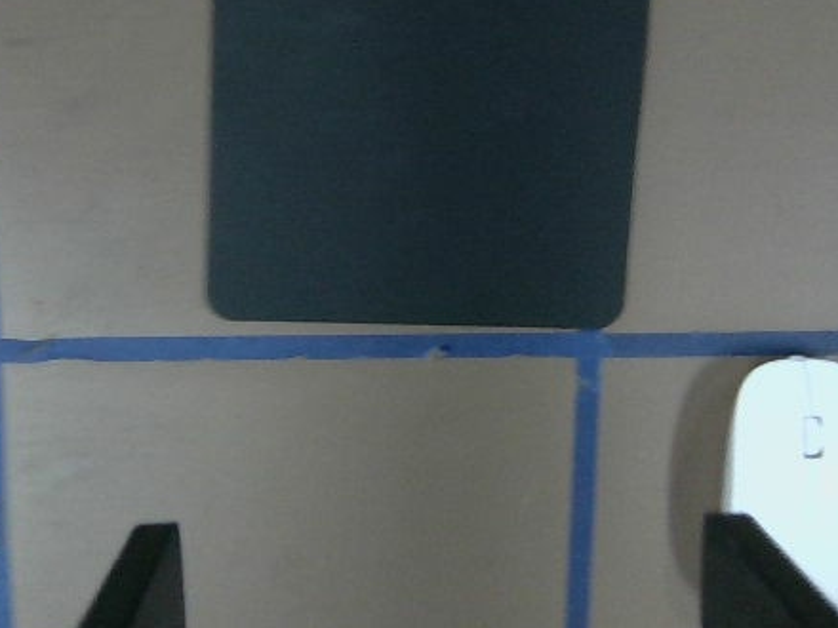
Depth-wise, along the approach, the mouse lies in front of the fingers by 17.3 cm.
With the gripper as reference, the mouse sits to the right.
